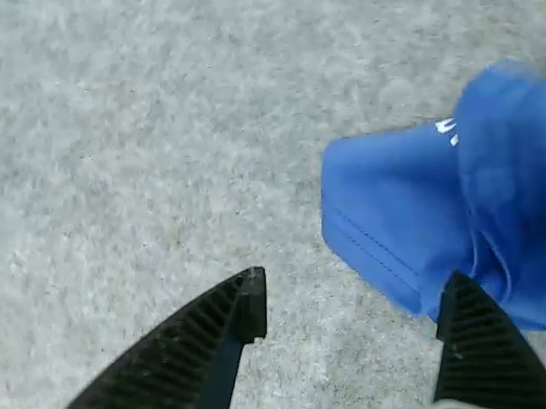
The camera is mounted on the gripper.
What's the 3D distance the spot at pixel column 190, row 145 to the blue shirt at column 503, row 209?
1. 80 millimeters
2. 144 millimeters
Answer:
2. 144 millimeters
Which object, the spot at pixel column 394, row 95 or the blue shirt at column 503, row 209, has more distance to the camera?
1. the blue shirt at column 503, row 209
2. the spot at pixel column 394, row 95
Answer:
2. the spot at pixel column 394, row 95
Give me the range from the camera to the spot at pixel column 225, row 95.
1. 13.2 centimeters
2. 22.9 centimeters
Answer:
2. 22.9 centimeters
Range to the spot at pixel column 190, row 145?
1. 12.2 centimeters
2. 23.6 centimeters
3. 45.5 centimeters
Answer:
2. 23.6 centimeters
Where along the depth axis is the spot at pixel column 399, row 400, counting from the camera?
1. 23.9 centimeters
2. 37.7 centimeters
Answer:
1. 23.9 centimeters
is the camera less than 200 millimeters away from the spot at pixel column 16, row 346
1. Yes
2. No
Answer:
2. No
